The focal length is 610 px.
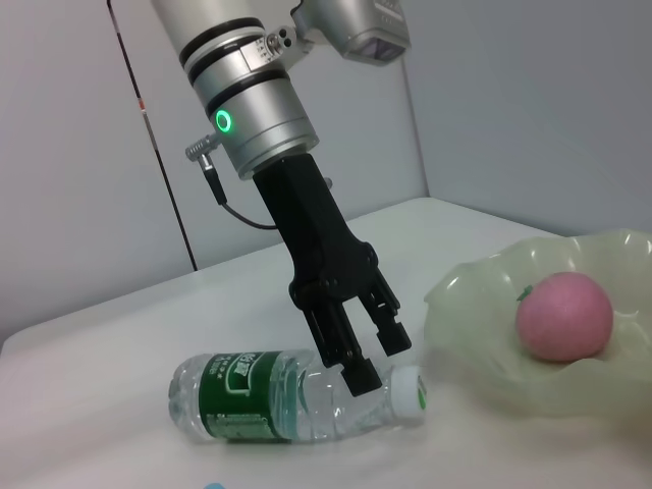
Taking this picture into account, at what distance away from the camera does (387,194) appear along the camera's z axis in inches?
35.98

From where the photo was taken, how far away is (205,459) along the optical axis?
0.432 m

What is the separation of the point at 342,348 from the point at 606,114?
37.5 cm

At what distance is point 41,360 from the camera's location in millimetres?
658

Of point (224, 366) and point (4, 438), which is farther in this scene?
point (4, 438)

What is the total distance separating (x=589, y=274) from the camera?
50.0 cm

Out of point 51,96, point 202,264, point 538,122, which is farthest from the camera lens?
point 202,264

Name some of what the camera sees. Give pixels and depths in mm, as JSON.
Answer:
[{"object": "white cap", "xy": [408, 391], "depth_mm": 406}]

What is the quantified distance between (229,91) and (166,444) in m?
0.268

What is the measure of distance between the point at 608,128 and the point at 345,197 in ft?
1.317

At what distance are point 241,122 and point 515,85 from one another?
16.37 inches

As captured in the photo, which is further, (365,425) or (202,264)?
(202,264)

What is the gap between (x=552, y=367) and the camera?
1.432 feet

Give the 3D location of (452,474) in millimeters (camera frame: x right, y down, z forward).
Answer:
(71, 134, 366)

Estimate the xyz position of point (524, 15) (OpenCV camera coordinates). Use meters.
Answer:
(0.191, -0.230, 0.622)

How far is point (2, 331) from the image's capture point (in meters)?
0.785

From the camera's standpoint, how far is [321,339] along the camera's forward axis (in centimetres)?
35.7

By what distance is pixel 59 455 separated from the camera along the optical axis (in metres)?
0.478
